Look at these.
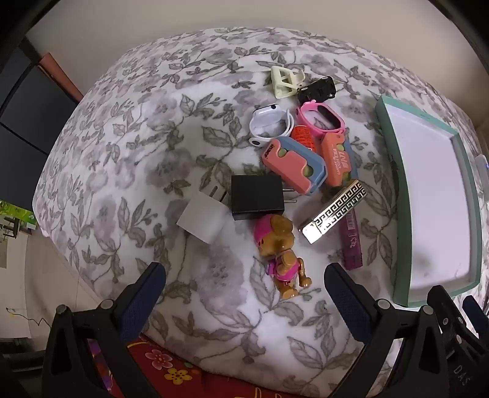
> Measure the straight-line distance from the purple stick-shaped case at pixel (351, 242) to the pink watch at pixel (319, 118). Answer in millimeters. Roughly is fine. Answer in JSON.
{"estimate_mm": 164}
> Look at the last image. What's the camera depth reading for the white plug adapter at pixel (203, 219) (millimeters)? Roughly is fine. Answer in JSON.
{"estimate_mm": 178}
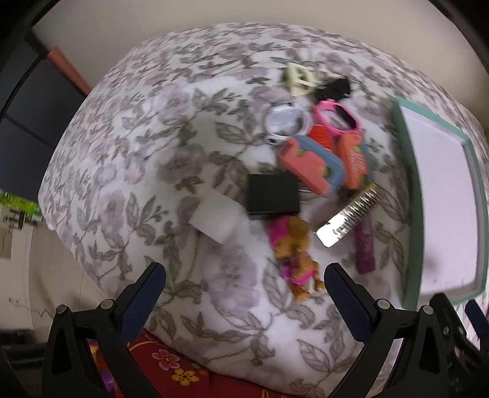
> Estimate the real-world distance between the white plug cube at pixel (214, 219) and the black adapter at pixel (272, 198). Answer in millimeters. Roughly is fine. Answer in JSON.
{"estimate_mm": 57}
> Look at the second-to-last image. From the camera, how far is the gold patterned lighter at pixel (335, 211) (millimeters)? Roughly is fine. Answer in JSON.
{"estimate_mm": 164}
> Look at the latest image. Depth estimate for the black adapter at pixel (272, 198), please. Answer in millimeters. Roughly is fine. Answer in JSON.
{"estimate_mm": 168}
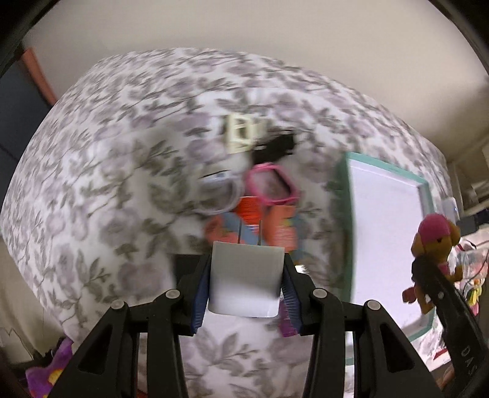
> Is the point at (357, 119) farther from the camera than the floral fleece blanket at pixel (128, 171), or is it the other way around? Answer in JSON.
{"estimate": "point at (357, 119)"}
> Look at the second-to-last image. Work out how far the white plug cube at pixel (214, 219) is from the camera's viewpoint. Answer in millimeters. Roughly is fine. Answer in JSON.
{"estimate_mm": 173}
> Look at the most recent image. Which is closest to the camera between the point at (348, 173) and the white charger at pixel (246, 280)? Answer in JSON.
{"estimate": "white charger at pixel (246, 280)"}
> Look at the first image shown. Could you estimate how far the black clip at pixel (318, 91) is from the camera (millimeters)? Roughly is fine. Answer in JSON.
{"estimate_mm": 206}
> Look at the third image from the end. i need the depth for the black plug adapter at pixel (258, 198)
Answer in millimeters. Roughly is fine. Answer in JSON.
{"estimate_mm": 174}
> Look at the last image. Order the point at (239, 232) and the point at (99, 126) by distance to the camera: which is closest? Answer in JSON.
{"estimate": "point at (239, 232)"}
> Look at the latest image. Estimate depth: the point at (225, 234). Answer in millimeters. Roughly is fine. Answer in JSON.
{"estimate_mm": 186}
